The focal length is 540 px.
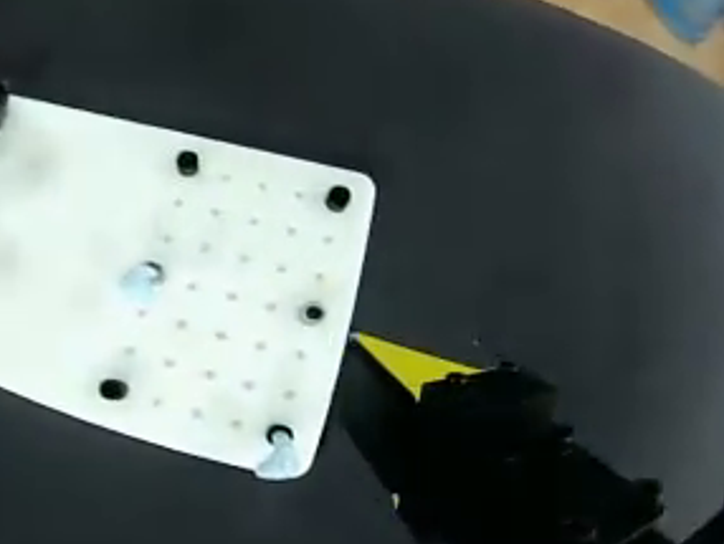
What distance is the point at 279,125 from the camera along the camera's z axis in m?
0.29

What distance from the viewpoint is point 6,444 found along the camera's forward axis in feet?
0.71

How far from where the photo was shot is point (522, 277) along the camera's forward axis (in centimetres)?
30.5

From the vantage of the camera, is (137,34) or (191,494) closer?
(191,494)

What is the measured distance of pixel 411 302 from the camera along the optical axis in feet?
0.94

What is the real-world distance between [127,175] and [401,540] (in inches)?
9.58

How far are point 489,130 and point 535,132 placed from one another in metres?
0.04

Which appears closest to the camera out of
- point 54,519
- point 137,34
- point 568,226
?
point 54,519

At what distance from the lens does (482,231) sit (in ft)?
1.00

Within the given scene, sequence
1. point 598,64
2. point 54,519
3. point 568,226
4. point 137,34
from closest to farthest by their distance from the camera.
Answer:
point 54,519 → point 137,34 → point 568,226 → point 598,64

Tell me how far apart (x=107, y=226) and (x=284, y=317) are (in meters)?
0.10

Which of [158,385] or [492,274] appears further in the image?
[492,274]

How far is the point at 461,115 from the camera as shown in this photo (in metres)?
0.32

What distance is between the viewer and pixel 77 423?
23.0 centimetres

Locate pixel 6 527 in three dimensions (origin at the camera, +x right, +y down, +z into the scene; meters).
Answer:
(-0.161, 0.144, 0.209)

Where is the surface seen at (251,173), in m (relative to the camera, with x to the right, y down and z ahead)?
(-0.057, -0.051, 0.272)

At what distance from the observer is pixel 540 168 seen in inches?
12.78

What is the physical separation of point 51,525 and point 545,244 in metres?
0.31

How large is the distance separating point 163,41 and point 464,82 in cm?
19.2

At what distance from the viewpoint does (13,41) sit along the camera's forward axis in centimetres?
26.1

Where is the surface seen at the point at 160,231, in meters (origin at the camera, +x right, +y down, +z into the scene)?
(-0.100, -0.019, 0.254)

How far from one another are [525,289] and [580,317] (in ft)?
0.15
